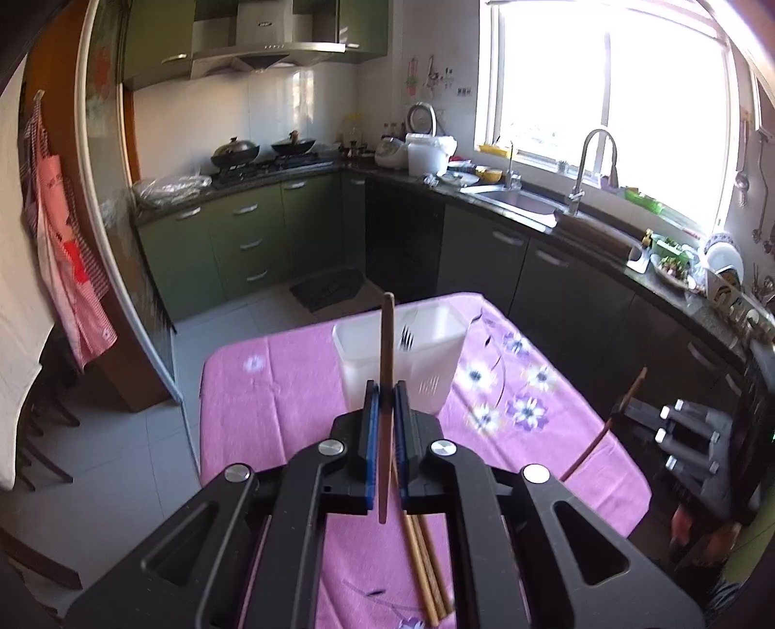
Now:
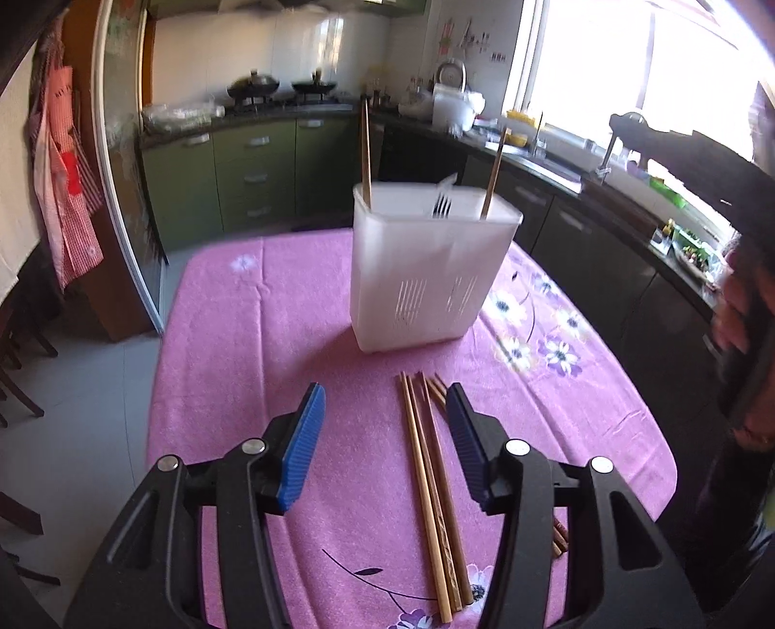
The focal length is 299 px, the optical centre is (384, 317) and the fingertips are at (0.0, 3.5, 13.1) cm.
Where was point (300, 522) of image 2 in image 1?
[326, 562]
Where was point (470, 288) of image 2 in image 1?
[434, 384]
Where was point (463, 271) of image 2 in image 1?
[426, 375]
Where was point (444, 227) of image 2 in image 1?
[405, 356]
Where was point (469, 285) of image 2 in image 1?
[433, 382]
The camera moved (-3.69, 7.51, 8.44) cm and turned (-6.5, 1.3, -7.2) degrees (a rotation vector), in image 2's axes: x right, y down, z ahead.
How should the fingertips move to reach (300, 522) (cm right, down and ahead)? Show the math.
Match in image 1: (326, 562)
Lens distortion: too large to triangulate
Estimated depth ~ 18.2 cm
Right of the camera ~ -6.4 cm
Down from the camera ~ 15.7 cm
Offset = (right, down, depth) - fingertips = (-6.4, 15.7, 18.2) - (0.0, 3.5, 13.1) = (-6.4, 12.2, 5.1) cm
Between the fingers? no
